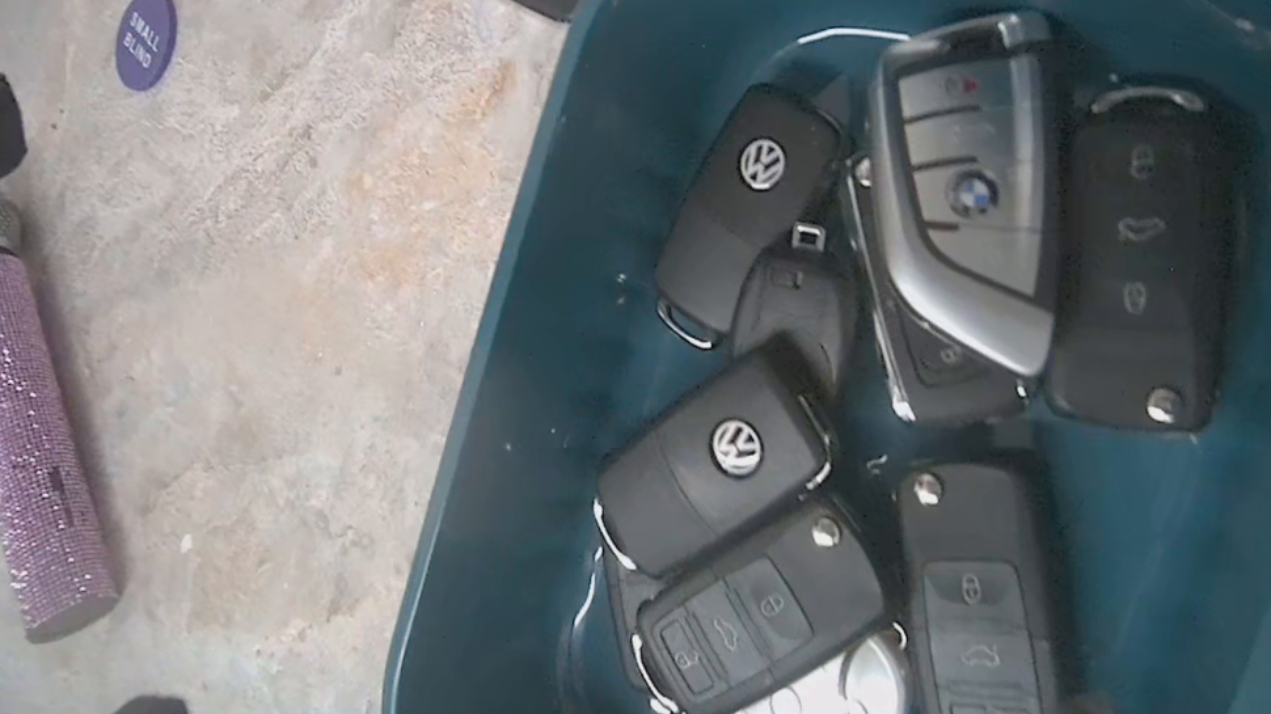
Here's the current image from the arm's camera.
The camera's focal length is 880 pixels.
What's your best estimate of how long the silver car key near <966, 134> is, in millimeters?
73 mm
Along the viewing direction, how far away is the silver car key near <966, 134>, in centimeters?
19.9 cm
